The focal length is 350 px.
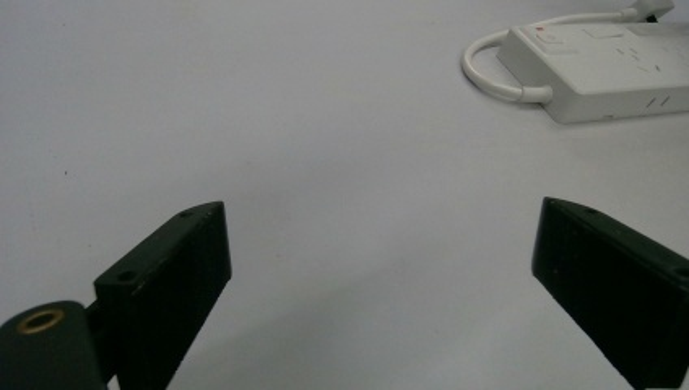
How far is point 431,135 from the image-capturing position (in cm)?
21.4

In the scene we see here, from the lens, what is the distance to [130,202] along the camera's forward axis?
0.539 feet

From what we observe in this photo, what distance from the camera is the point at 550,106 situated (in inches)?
9.30

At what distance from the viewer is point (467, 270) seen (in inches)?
6.27

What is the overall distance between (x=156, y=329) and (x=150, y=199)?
11.8cm

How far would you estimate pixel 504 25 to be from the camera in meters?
0.319

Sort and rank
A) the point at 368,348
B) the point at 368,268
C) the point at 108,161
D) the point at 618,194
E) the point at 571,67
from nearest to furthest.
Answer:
the point at 368,348, the point at 368,268, the point at 108,161, the point at 618,194, the point at 571,67

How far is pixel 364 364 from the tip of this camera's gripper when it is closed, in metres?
0.058

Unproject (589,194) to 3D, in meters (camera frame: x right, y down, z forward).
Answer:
(0.137, -0.001, 0.196)

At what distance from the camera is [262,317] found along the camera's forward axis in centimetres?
13.8

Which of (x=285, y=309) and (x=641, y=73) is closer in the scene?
(x=285, y=309)

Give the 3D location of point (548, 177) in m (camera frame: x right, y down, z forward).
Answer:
(0.117, -0.010, 0.202)

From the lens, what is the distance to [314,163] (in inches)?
7.50

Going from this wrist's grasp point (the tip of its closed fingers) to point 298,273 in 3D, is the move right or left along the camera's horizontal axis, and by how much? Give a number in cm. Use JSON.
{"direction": "left", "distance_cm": 2.9}

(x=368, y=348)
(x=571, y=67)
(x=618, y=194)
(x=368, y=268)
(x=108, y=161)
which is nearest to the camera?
(x=368, y=348)

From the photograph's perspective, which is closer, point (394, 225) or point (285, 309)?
point (285, 309)

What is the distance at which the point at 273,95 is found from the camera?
22.4cm

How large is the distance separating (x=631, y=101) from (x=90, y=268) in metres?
0.322

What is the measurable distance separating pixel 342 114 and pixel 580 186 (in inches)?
5.70

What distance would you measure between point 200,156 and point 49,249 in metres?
0.075

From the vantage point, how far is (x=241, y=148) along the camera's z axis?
0.192 metres

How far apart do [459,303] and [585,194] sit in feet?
0.357

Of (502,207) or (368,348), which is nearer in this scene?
(368,348)

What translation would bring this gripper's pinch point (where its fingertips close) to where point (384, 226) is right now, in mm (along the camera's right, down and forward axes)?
(9, 8, 56)

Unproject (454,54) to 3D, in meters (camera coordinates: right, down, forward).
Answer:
(0.086, -0.111, 0.277)

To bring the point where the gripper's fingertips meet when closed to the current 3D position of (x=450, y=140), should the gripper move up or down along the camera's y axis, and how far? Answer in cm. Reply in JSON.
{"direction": "up", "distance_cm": 4.1}

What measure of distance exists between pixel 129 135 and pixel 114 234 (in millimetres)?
64
